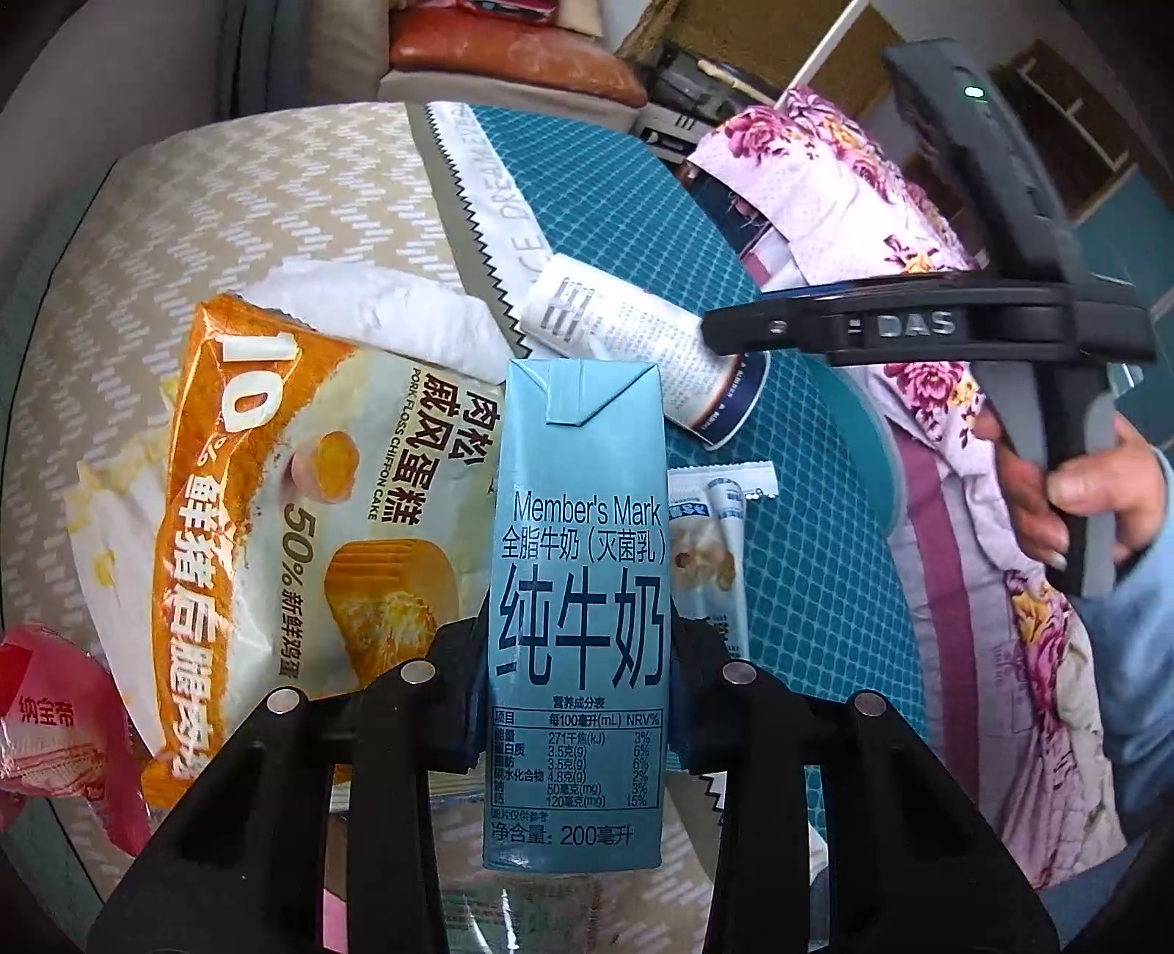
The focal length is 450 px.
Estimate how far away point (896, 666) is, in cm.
23.1
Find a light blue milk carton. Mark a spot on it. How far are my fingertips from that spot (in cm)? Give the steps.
Where the fingertips would meet: at (573, 595), depth ~ 13.1 cm
Light blue milk carton: at (580, 610), depth ~ 8.8 cm
Ahead = object depth - fingertip depth = 8.8 - 13.1 = -4.3 cm
Right of the fingertips ~ 0.1 cm
Down from the fingertips ~ -0.8 cm
Total distance = sqrt(ahead**2 + right**2 + down**2) = sqrt((-4.3)**2 + 0.1**2 + (-0.8)**2) = 4.4 cm
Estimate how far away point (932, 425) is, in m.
0.436
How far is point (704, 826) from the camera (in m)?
0.150
